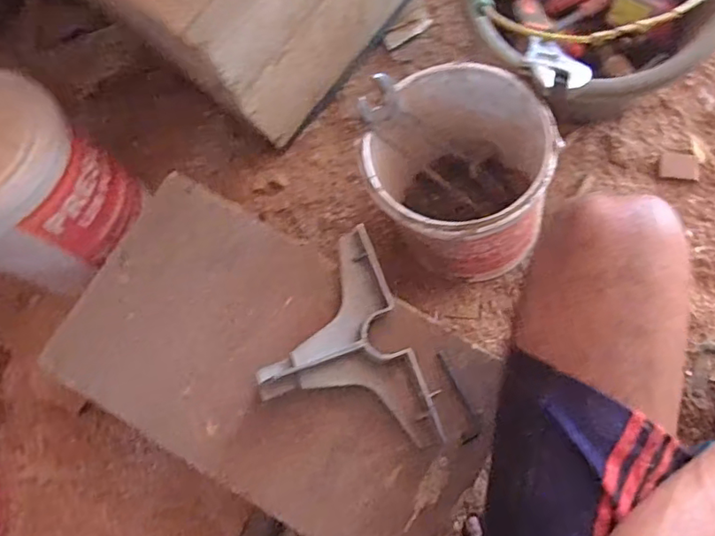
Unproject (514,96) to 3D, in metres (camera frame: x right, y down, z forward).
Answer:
(0.158, -0.172, 0.540)

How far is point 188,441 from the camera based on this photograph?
0.560 meters

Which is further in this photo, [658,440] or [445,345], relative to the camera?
[445,345]

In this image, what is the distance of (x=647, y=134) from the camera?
0.661m

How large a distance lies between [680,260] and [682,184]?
1.085 feet

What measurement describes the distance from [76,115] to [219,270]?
38.1cm

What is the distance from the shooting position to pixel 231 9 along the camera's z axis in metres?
0.505

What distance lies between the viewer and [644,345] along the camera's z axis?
1.141 feet

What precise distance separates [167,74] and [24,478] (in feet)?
1.644

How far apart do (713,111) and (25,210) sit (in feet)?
2.569

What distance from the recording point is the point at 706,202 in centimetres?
62.8

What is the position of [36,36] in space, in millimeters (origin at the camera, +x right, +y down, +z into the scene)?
(-419, -311, 808)

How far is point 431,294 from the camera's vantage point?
684 mm

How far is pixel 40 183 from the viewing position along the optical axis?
600mm

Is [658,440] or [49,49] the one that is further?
[49,49]

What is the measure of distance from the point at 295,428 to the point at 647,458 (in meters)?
0.317

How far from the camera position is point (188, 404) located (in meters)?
0.569

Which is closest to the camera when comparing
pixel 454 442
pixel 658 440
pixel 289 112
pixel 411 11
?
pixel 658 440

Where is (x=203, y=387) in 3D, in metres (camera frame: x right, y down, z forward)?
(-0.140, 0.112, 0.573)

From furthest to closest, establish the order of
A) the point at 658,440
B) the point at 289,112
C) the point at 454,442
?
1. the point at 289,112
2. the point at 454,442
3. the point at 658,440

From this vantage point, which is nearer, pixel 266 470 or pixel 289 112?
pixel 266 470

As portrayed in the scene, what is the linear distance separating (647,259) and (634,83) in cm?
24.0

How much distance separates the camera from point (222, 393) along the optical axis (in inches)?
22.35
